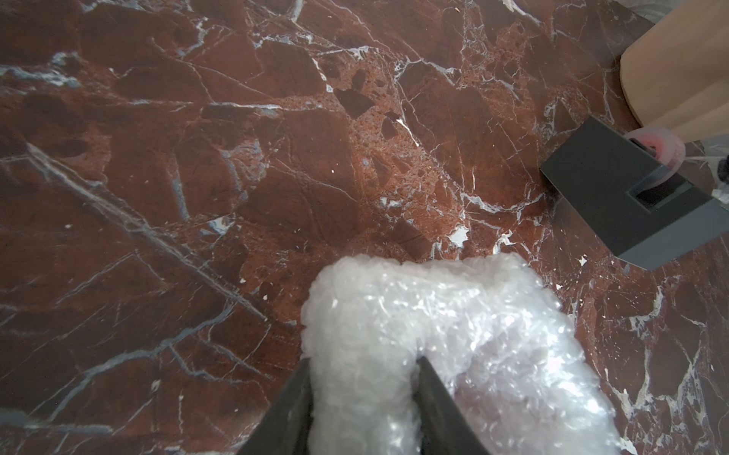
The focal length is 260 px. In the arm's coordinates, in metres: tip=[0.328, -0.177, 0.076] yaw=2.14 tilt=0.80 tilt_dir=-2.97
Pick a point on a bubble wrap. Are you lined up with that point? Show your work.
Bubble wrap: at (558, 406)
Going straight down, the gripper lands at: (363, 370)
Gap right in the picture ≈ 0.065 m
Gap up in the picture ≈ -0.012 m
Picture right, in the arm's axes = (cos(yaw), sin(yaw)) = (cos(2.14), sin(2.14)) = (-0.539, 0.842)
Picture up, in the arm's axes = (-sin(yaw), cos(yaw)) = (-0.842, -0.539)
Move = gap right · picture right + gap up · picture up = 0.065 · (-0.539, 0.842) + (-0.012) · (-0.842, -0.539) = (-0.025, 0.061) m
New position = tip + move = (0.328, -0.177) + (-0.025, 0.061) = (0.303, -0.116) m
Distance to move = √((-0.025)² + 0.061²) = 0.066 m
Lined up (within 0.02 m)? 0.066 ≥ 0.02, so no
